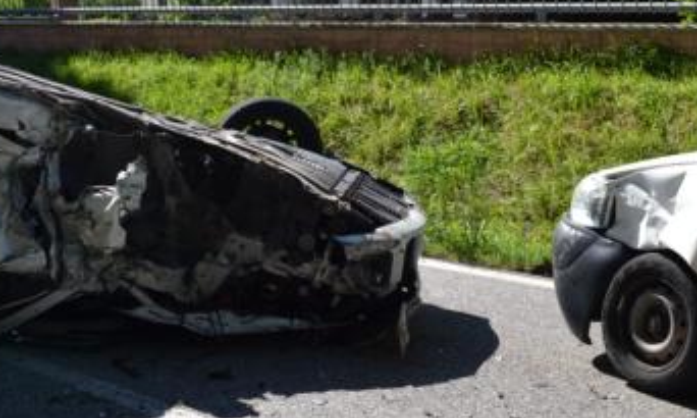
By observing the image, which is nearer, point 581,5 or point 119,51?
point 581,5

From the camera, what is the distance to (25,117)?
516 cm

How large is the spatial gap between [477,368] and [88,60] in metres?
11.1

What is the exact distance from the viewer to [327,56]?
41.9 ft

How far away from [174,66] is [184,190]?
28.8 feet

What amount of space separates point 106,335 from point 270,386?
1046 millimetres

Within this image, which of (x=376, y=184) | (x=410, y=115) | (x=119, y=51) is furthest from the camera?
(x=119, y=51)

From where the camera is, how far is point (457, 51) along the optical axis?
1179 centimetres

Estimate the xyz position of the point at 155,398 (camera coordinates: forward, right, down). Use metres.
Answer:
(4.90, -0.79, 0.77)

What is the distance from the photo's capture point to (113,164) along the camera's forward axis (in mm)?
5421

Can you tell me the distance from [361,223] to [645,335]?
4.50 feet

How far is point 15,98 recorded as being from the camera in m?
5.15

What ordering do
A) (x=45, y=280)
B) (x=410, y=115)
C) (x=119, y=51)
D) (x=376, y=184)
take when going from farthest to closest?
(x=119, y=51) > (x=410, y=115) > (x=376, y=184) > (x=45, y=280)

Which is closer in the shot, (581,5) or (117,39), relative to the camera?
(581,5)

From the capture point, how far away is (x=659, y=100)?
992cm

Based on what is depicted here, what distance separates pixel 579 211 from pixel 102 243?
6.93 ft

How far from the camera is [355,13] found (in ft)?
43.2

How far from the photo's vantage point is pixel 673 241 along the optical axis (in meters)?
4.82

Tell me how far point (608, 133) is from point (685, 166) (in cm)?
475

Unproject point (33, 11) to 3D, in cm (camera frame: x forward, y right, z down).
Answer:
(1746, -472, -296)

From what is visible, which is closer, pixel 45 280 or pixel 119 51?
pixel 45 280

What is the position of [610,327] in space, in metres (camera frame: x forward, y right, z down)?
(5.12, 1.08, 0.49)

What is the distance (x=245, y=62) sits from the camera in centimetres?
1337
